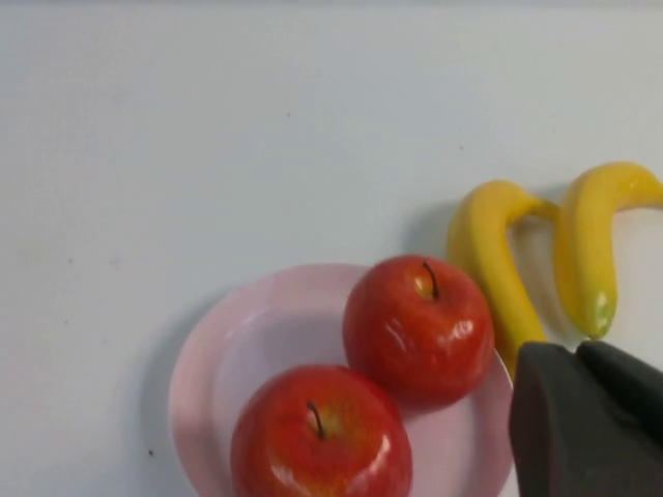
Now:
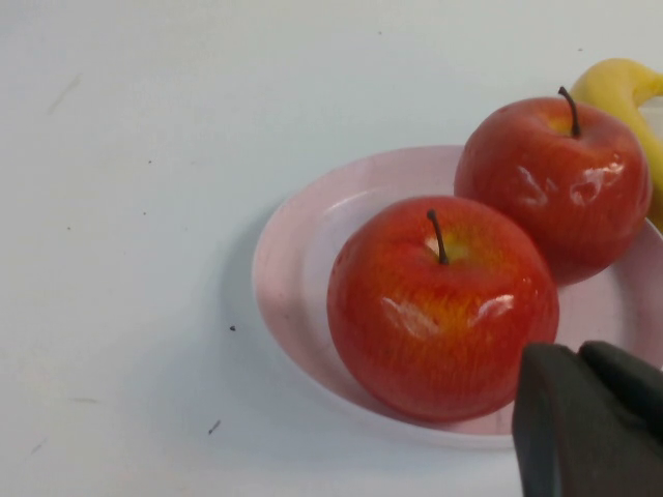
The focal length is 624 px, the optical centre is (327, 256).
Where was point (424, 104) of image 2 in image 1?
[327, 203]
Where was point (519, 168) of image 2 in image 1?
[390, 330]
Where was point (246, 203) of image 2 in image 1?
[163, 312]
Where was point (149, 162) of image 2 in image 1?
[71, 263]
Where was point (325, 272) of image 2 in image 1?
[233, 391]
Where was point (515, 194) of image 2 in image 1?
[386, 352]
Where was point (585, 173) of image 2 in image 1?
[439, 340]
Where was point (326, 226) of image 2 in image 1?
[235, 342]
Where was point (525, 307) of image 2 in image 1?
[382, 480]
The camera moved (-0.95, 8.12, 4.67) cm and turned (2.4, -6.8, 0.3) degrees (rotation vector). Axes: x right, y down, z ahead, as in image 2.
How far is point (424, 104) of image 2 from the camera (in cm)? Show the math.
Same point in image 1: (327, 203)
Lens distortion: small
Without the rotation = (327, 203) rotated by (-2.4, 6.8, -0.3) degrees = (401, 229)
Disparity in y = 229 - 104 = 125 px
Pixels from centre = 229 - 256 = -27 px
Depth = (focal length * move down - pixels from centre * move ahead) / disparity = (624 * 8.12 - (-27) * 4.67) / 125 = (5066.88 - (-126.09)) / 125 = 5192.97 / 125 = 41.5 cm
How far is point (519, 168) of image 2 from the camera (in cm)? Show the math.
Same point in image 1: (390, 330)
Lens distortion: small
Without the rotation = (390, 330) rotated by (-2.4, 6.8, -0.3) degrees = (467, 358)
Disparity in y = 358 - 168 = 190 px
Pixels from centre = 358 - 256 = 102 px
Depth = (focal length * move down - pixels from centre * move ahead) / disparity = (624 * 8.12 - 102 * 4.67) / 190 = (5066.88 - 476.34) / 190 = 4590.54 / 190 = 24.2 cm
